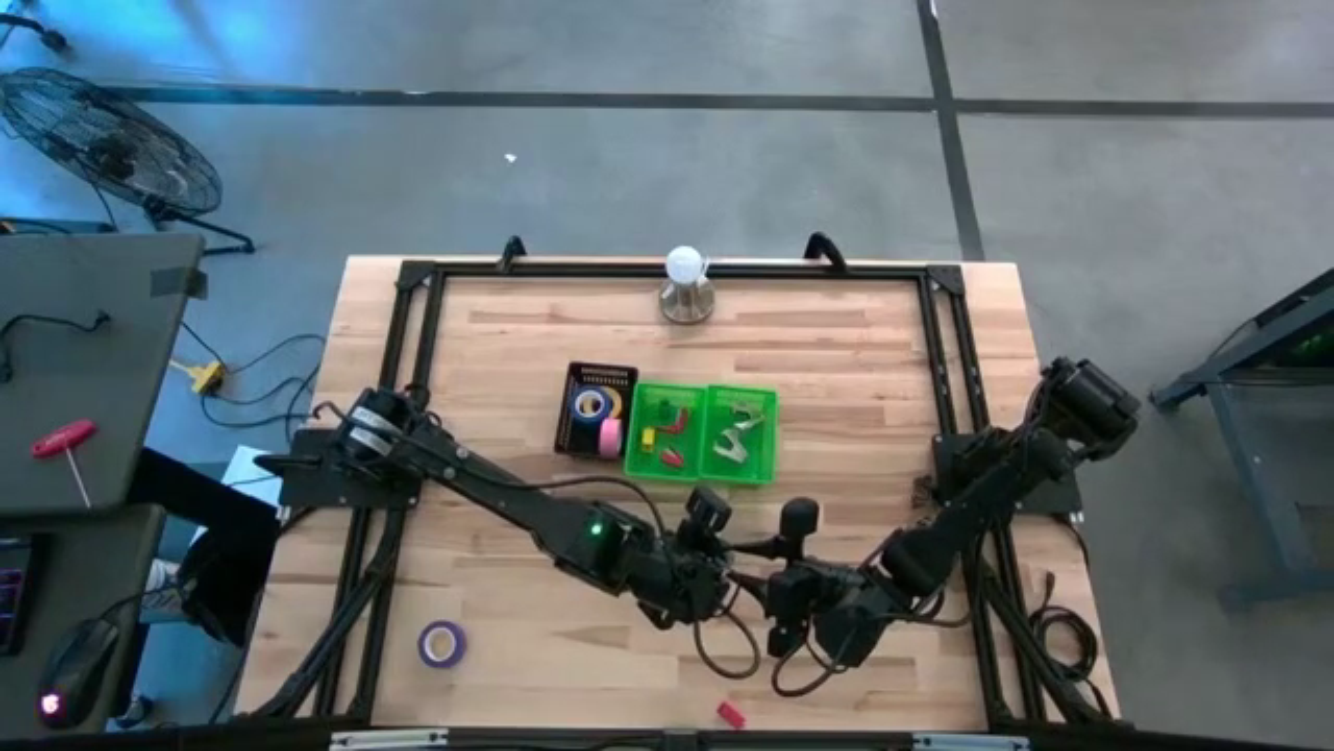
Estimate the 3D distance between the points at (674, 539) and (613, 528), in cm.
11.6
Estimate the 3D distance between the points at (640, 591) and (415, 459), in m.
0.258
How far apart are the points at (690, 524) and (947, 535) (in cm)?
28.6
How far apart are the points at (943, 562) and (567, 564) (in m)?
0.394
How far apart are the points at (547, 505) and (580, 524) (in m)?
0.039
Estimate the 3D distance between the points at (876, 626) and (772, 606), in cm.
11.9
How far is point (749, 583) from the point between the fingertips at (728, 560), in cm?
4.0
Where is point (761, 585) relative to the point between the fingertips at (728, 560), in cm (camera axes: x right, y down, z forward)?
4.0, 2.6, -2.1
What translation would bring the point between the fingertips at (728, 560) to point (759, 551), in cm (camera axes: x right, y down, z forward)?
3.5, -2.1, -3.7
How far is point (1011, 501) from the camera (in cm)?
66.6
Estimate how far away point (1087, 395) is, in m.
0.664
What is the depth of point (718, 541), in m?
0.792
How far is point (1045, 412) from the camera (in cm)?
66.2
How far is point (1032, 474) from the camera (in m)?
0.654
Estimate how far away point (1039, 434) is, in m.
0.650
